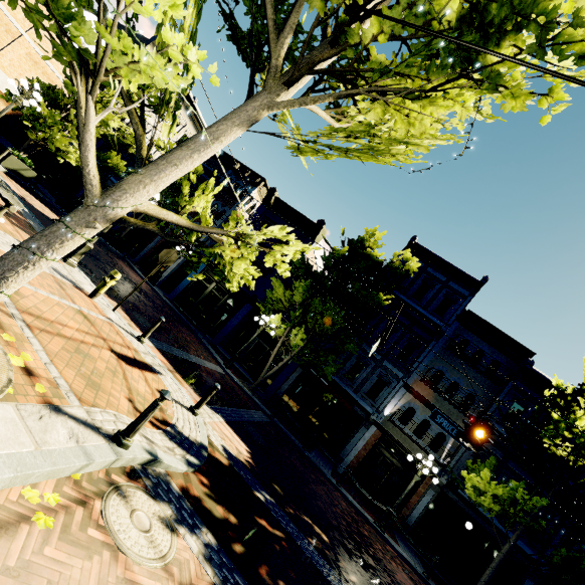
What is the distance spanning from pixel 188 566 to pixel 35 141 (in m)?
18.9

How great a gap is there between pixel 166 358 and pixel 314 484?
6801 millimetres

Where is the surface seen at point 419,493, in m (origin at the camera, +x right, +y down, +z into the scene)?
(6.62, 10.43, 16.89)

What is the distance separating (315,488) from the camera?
36.5ft

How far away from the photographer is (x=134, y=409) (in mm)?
5508

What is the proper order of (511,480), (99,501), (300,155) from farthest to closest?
(511,480) > (300,155) > (99,501)

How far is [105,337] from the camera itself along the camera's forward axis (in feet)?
22.9

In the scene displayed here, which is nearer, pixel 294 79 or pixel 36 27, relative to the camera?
pixel 36 27

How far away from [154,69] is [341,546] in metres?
10.3

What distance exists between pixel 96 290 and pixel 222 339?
13.4 m

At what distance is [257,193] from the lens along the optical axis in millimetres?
26756

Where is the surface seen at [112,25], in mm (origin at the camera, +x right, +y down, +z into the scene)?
(-1150, -1702, 2027)

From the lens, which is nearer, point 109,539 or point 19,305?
point 109,539

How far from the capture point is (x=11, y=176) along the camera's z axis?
14.7m

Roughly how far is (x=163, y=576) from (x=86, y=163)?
410 cm

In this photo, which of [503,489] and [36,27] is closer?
[36,27]

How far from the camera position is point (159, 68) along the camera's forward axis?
2.16 metres

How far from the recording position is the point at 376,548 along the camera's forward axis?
1084cm

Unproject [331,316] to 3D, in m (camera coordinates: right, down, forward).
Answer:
(1.96, 1.19, 16.38)

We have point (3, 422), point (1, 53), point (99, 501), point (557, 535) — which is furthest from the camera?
point (1, 53)

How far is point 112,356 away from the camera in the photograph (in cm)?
645

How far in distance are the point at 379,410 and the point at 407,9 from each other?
18825mm

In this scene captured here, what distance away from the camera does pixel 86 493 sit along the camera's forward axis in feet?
11.0
